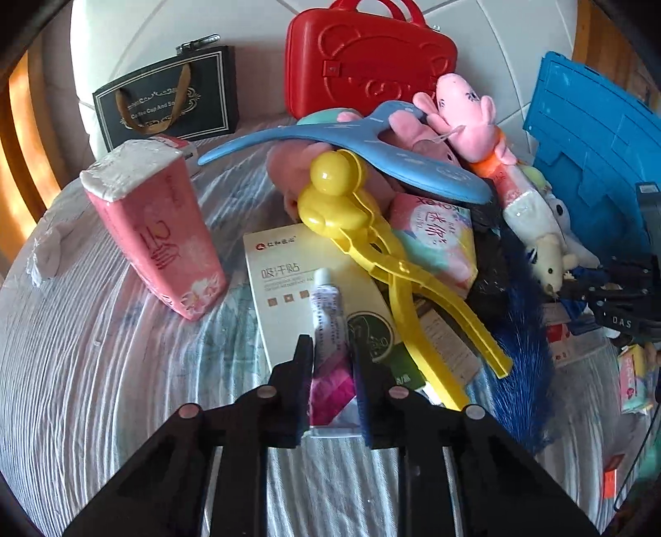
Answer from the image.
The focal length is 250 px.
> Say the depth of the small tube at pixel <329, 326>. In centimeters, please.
Around 11.9 centimeters.
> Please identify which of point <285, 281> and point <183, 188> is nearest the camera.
The closer one is point <183, 188>.
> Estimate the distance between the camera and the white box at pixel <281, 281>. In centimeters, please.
Roughly 15.2 centimeters.
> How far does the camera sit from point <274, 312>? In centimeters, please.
Somewhere near 13.9 centimeters.
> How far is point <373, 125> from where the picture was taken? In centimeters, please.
Point <373, 125> sits about 21.1 centimeters away.
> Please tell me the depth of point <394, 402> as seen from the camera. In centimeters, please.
Looks like 7.2 centimeters.
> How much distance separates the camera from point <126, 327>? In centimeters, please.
The depth is 15.5 centimeters.
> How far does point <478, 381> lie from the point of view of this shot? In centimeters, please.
Around 15.0 centimeters.
